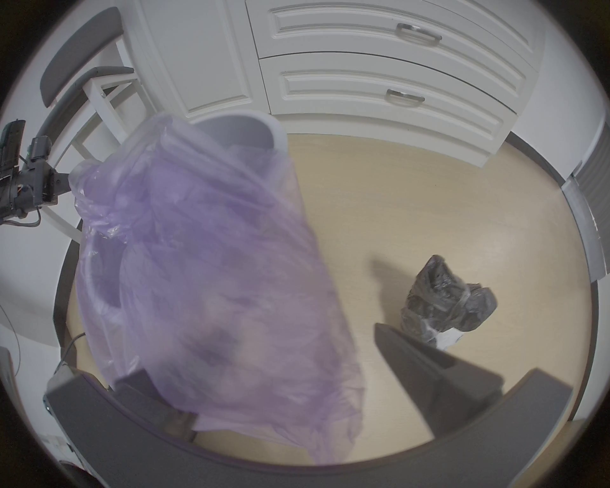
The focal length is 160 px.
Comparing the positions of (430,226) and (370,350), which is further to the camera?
(430,226)

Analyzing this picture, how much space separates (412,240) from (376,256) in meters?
0.10

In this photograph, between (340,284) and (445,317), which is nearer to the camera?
(445,317)

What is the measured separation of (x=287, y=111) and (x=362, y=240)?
1.499ft

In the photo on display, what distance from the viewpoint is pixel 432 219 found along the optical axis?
0.33 metres

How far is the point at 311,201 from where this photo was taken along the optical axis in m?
0.38

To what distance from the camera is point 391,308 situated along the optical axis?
0.27 meters

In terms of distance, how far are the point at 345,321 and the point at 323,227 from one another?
189 millimetres

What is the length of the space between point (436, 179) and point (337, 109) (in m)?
0.36

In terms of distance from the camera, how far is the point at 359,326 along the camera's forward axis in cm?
25.8

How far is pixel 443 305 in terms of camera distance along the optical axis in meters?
0.14

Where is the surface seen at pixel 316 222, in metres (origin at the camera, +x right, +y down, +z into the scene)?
(0.026, -0.047, 0.350)

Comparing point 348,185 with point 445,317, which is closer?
point 445,317

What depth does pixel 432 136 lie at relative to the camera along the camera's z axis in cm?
38.8

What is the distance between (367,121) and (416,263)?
439mm

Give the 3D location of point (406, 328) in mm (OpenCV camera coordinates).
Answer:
(141, 116, 191)

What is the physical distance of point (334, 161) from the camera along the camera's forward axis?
17.06 inches

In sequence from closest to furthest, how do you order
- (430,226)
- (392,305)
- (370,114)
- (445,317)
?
1. (445,317)
2. (392,305)
3. (430,226)
4. (370,114)

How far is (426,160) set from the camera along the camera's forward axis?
41.9cm

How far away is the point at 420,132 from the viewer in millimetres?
394

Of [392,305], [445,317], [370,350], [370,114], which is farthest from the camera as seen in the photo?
[370,114]

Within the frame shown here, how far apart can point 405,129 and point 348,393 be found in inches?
26.92

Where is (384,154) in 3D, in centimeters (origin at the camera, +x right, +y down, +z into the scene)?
(24.4, -27.3, 43.5)
